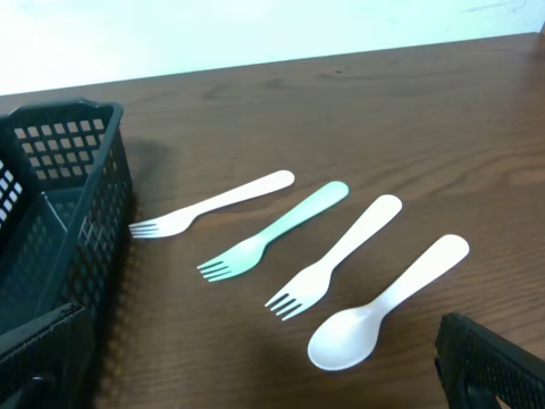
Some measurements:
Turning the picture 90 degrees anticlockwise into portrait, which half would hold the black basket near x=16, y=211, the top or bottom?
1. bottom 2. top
1

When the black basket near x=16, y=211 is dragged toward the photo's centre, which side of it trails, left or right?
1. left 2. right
1

